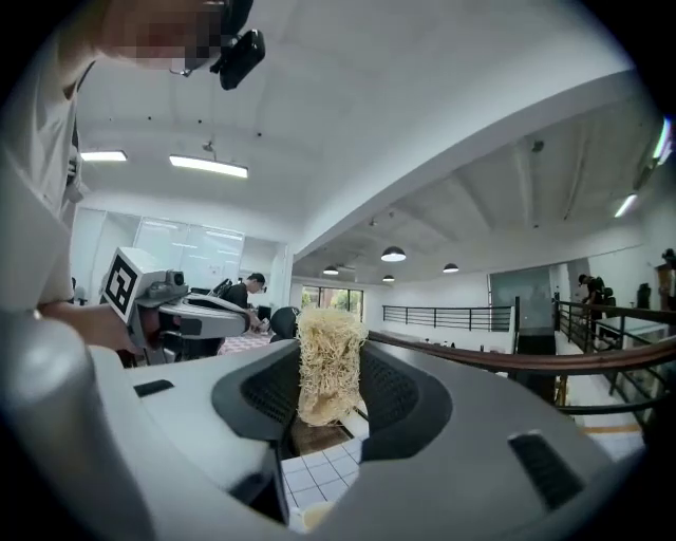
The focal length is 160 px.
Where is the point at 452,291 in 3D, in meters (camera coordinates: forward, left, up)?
(5.415, -4.556, -0.980)

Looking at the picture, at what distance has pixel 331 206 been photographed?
7.204ft

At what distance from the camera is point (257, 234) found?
9.861ft

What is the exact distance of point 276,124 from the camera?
6.269 feet

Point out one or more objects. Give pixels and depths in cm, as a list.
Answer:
- scrubber (330, 361): 8.9 cm

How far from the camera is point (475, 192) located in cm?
288.9

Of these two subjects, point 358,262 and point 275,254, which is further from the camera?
point 358,262

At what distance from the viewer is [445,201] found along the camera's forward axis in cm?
341.8

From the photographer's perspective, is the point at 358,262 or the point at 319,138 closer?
the point at 319,138

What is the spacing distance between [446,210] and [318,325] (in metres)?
5.034

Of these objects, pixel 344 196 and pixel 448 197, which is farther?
pixel 448 197

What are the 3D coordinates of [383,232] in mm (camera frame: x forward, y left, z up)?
(5236, -1620, 1124)

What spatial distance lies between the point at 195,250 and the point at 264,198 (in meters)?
1.753

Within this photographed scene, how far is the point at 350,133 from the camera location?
195.1 cm

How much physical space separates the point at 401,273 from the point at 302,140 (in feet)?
21.687

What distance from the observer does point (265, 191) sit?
315.7 cm

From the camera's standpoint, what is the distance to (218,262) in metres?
2.630

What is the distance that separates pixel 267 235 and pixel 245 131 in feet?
6.398
